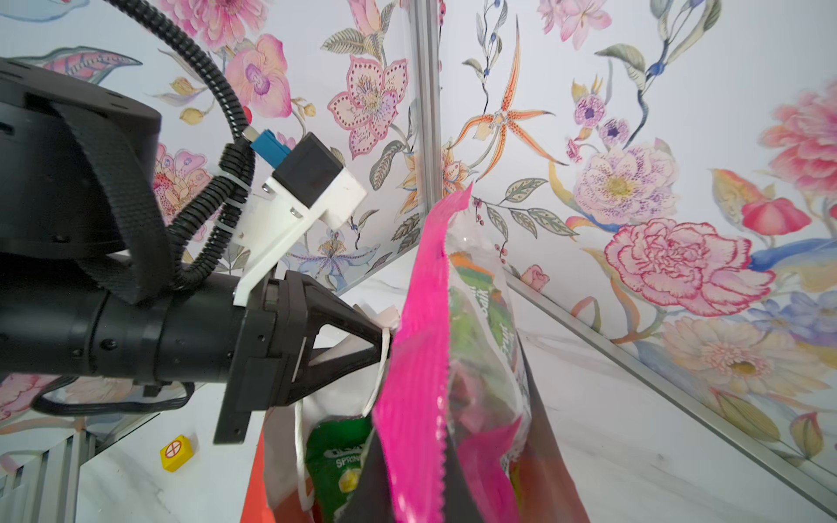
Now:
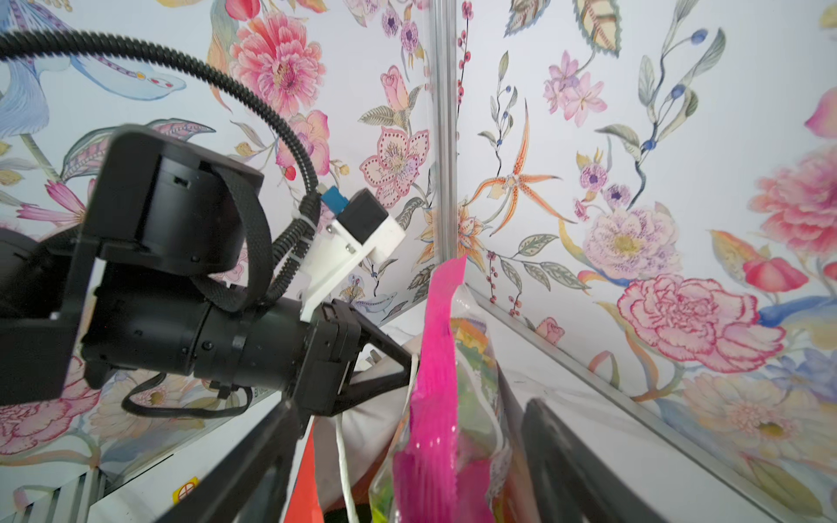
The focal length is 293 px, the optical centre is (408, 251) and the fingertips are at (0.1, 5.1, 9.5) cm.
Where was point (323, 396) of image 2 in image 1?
[265, 394]
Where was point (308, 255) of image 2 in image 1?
[241, 222]
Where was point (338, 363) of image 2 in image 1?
[279, 358]
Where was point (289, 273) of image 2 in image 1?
[218, 246]
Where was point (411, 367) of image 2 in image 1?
[382, 343]
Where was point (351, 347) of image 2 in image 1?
[296, 336]
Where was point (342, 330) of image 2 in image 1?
[281, 319]
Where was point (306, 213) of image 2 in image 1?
[230, 169]
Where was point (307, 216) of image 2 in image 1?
[232, 173]
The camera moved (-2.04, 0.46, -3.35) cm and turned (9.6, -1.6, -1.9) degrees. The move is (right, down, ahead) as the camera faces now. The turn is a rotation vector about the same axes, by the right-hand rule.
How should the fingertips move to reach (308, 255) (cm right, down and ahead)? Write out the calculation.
Match in image 1: (241, 222)
Lens distortion: small
Corrected for the turn = (241, 222) rotated by (-9.6, 1.6, 1.9) degrees = (253, 266)
Disparity in x = 253 - 308 = -55 px
Pixels from centre = 253 - 408 = -155 px
Depth = (focal length · move right - pixels from centre · move ahead) / disparity = (293 · (-2.04) - (-155) · (-3.35)) / (-55) = (-597.72 - 519.25) / (-55) = -1116.97 / (-55) = 20.3 cm
Right of the camera = (x - centre x) · depth / focal length = (308 - 408) · 20.3 / 293 = -6.9 cm
Down from the camera = (y - centre y) · depth / focal length = (255 - 251) · 20.3 / 293 = 0.3 cm
Offset = (right, down, depth) - fingertips = (-6.9, 0.3, 20.3) - (0.1, 5.1, 9.5) = (-7.0, -4.8, 10.8) cm
Is that point where the fingertips would close? no
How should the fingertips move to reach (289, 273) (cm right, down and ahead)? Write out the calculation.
Match in image 1: (218, 246)
Lens distortion: small
Corrected for the turn = (218, 246) rotated by (-9.6, 1.6, 1.9) degrees = (227, 289)
Disparity in x = 227 - 289 = -62 px
Pixels from centre = 227 - 408 = -181 px
Depth = (focal length · move right - pixels from centre · move ahead) / disparity = (293 · (-2.04) - (-181) · (-3.35)) / (-62) = (-597.72 - 606.35) / (-62) = -1204.07 / (-62) = 19.4 cm
Right of the camera = (x - centre x) · depth / focal length = (289 - 408) · 19.4 / 293 = -7.9 cm
Down from the camera = (y - centre y) · depth / focal length = (273 - 251) · 19.4 / 293 = 1.5 cm
Offset = (right, down, depth) - fingertips = (-7.9, 1.5, 19.4) - (0.1, 5.1, 9.5) = (-8.0, -3.6, 9.9) cm
Is that point where the fingertips would close? no
